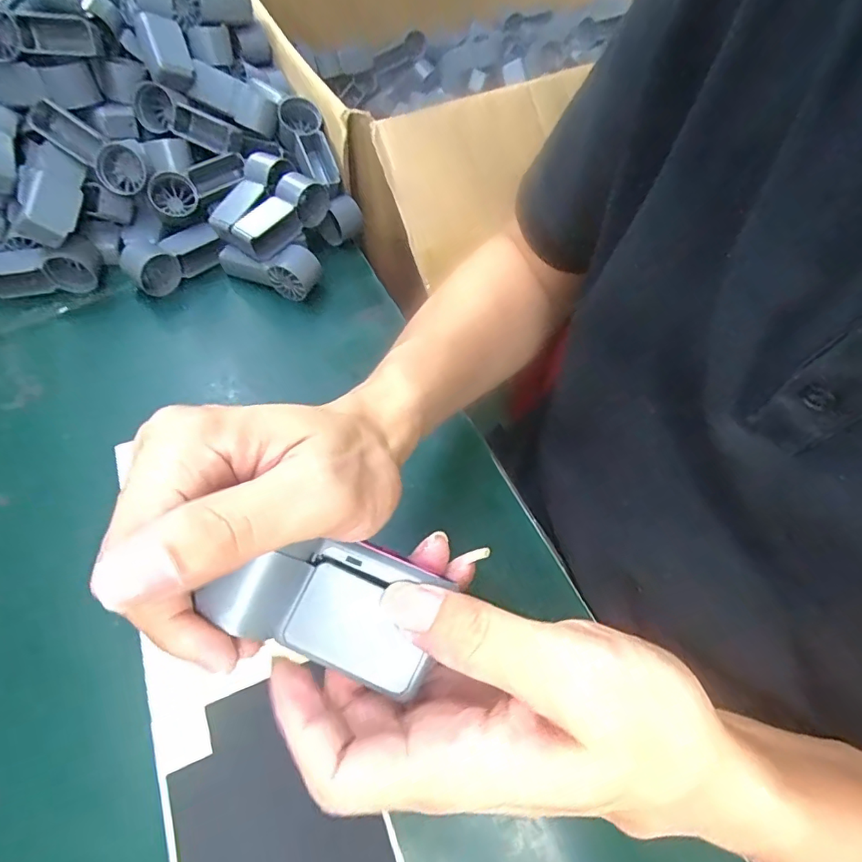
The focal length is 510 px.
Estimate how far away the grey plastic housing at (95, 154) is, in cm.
45.3
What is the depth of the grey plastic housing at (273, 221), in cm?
46.2
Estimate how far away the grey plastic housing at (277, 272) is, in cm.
46.7
